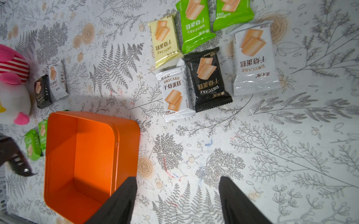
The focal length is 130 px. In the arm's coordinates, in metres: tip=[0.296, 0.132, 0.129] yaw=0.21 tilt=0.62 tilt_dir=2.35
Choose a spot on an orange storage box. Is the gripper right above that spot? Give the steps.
Orange storage box: at (93, 147)
Going straight down, the gripper lands at: (204, 148)
Offset right in the picture ≈ -0.250 m
Offset up in the picture ≈ -0.018 m
Picture right, in the arm's axes = (cos(yaw), sin(yaw)) = (cos(0.21), sin(0.21)) = (0.978, 0.208)
Picture up, in the arm's axes = (-sin(yaw), cos(yaw)) = (-0.208, 0.978)
Move = offset right × picture right + offset up × picture up = -0.250 × (0.978, 0.208) + (-0.018) × (-0.208, 0.978) = (-0.241, -0.070) m
Goal = tip + move = (0.296, 0.132) + (-0.241, -0.070) = (0.055, 0.062) m
Length of the move = √((-0.241)² + (-0.070)²) = 0.251 m
Lined up (within 0.02 m)? 0.251 ≥ 0.02, so no
